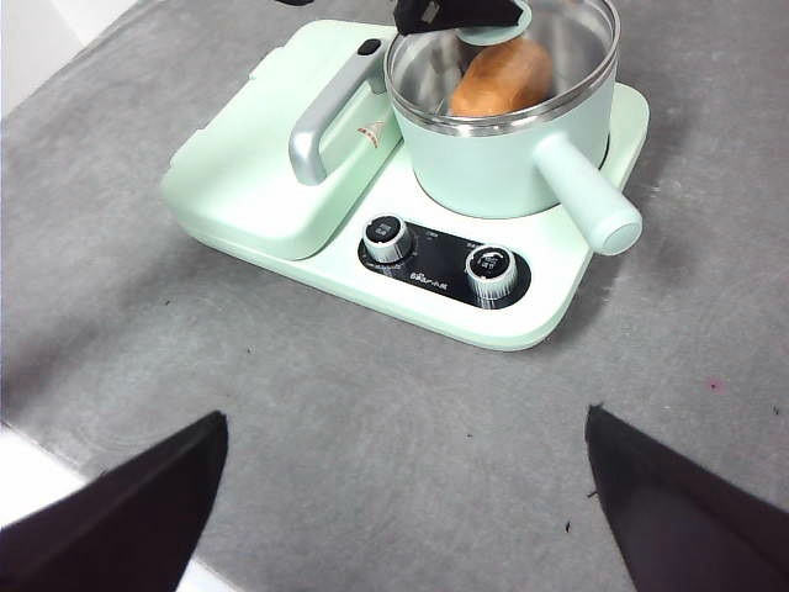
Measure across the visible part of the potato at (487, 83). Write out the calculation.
True span ~ 7.5 cm
Endpoints: (452, 95), (551, 62)
Span in the image = sqrt((551 - 452)**2 + (95 - 62)**2) = 104 px
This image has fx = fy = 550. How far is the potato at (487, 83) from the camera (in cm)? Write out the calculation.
Distance from the camera = focal length * true span / span in the image = 550 * 7.5 / 104 = 39.7 cm
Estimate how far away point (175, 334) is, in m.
0.490
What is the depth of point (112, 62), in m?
0.796
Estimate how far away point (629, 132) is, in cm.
42.7
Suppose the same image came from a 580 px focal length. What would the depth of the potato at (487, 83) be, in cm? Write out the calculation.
Distance from the camera = focal length * true span / span in the image = 580 * 7.5 / 104 = 41.8 cm
